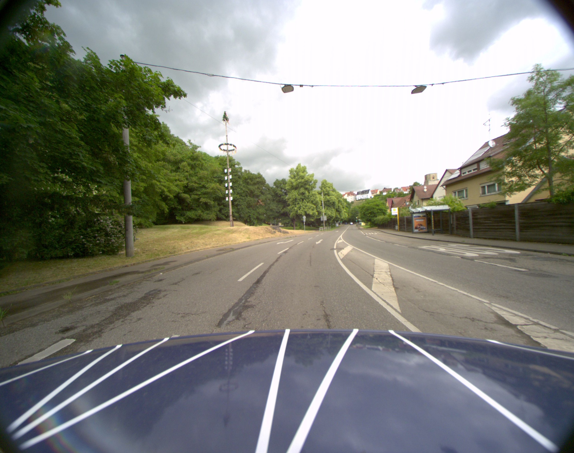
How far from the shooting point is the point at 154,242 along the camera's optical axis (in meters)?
15.4

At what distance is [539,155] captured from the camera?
997 cm

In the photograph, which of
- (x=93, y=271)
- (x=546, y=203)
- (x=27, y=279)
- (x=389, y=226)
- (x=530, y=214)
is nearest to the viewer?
(x=27, y=279)

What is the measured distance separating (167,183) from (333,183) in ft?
187

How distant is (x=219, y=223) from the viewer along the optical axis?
42022 mm

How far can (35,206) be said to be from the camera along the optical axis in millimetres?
6075

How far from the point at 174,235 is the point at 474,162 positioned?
36.0 metres

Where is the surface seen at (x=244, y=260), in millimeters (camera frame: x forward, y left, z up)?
(10266, 2238, -1615)

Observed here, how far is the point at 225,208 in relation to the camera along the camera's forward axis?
44.8 m

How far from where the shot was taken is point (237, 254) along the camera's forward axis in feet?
41.8

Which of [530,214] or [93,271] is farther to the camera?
[530,214]

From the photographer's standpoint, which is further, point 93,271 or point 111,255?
point 111,255

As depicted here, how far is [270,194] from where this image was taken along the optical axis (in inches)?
2417

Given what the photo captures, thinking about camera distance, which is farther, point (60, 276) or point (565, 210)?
point (565, 210)

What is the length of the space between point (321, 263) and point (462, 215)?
45.1ft

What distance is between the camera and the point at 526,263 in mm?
7254

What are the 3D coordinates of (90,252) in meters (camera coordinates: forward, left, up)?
(9.21, 9.02, -1.10)

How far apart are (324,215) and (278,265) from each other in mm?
45492

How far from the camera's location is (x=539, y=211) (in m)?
9.92

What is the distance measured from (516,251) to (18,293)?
18038 millimetres

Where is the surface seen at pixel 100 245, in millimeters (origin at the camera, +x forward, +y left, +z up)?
(9603, 8928, -783)

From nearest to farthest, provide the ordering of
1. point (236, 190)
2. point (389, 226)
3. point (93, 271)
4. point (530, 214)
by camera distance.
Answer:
point (93, 271) → point (530, 214) → point (389, 226) → point (236, 190)

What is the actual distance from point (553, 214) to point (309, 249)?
11.9m
